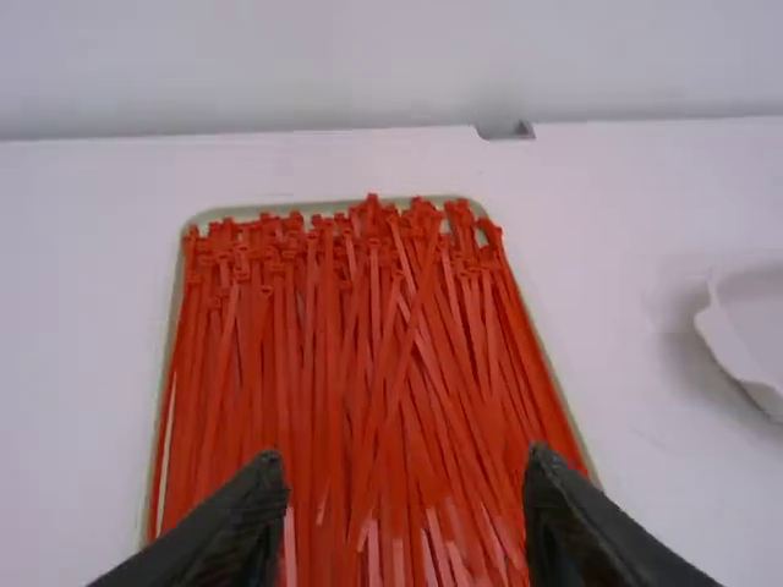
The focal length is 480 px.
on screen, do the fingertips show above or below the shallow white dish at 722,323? Below.
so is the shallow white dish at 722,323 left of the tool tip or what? No.
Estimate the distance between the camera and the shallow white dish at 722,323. 13.1 in.
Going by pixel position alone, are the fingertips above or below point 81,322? Below.
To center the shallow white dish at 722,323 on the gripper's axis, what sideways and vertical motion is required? Right 8.9 in; down 3.5 in.
